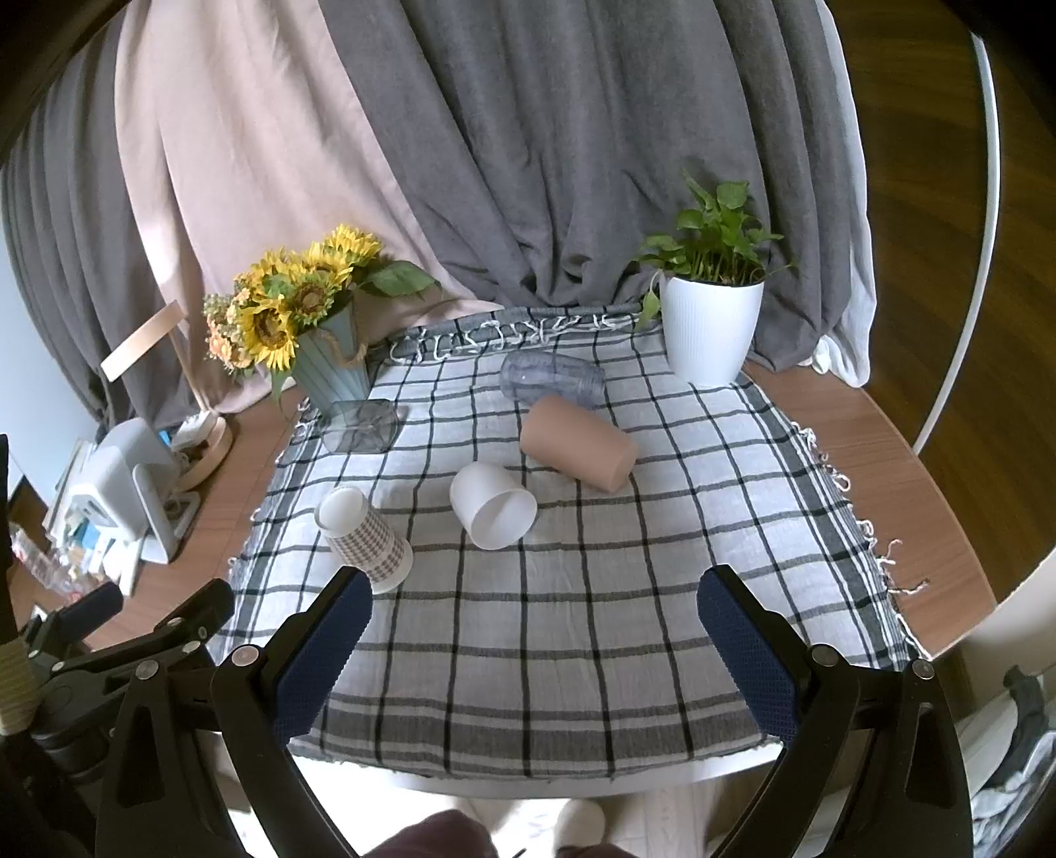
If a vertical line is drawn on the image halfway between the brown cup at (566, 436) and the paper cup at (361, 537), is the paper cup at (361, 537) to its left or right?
left
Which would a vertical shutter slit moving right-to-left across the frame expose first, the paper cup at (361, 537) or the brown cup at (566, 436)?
the brown cup
